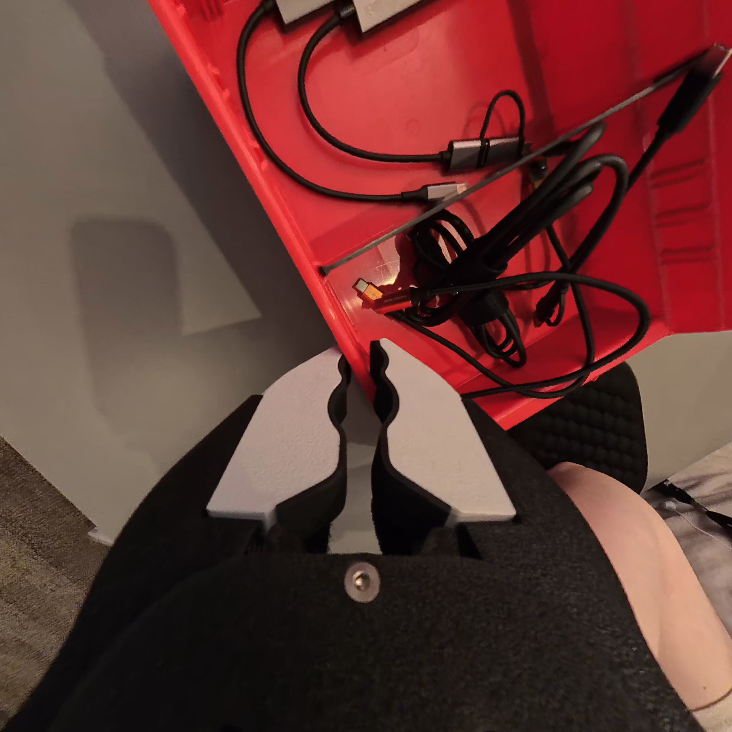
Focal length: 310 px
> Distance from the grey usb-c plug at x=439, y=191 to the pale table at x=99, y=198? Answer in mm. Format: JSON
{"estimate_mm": 191}
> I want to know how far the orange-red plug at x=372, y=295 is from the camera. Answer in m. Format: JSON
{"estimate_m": 0.194}
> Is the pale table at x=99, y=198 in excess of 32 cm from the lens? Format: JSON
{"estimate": false}
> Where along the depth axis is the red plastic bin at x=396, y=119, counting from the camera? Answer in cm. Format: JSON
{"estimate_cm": 17.8}
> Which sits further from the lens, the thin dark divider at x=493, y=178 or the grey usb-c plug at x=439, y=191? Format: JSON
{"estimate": "grey usb-c plug"}
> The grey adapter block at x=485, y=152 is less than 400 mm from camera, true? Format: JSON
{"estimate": true}
